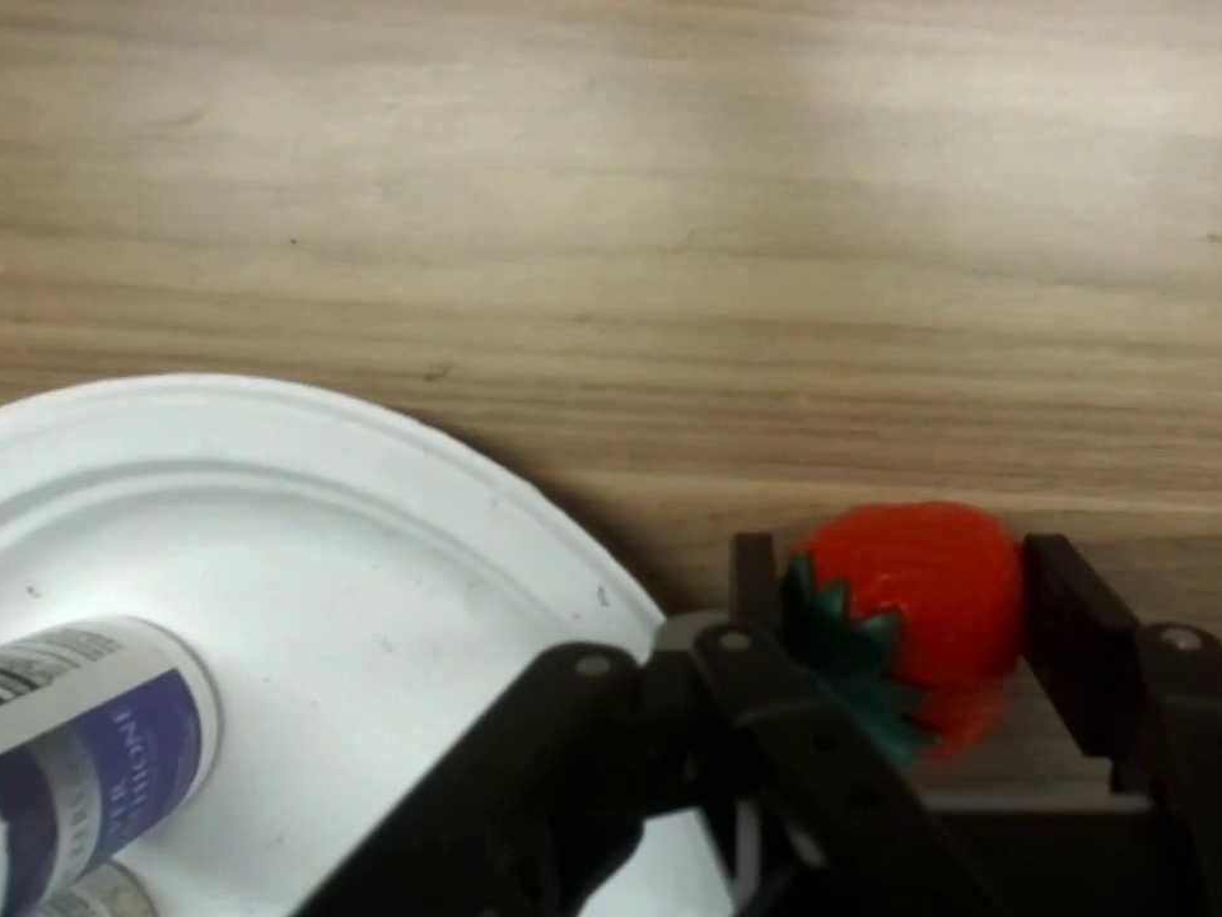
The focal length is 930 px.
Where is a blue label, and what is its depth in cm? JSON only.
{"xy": [136, 736], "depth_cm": 17.5}
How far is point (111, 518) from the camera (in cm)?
18.8
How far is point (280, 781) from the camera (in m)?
0.201
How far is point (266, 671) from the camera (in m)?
0.198
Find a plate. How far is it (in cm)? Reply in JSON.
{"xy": [250, 511], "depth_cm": 18.7}
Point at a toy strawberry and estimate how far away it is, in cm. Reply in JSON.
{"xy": [906, 571], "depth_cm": 15.5}
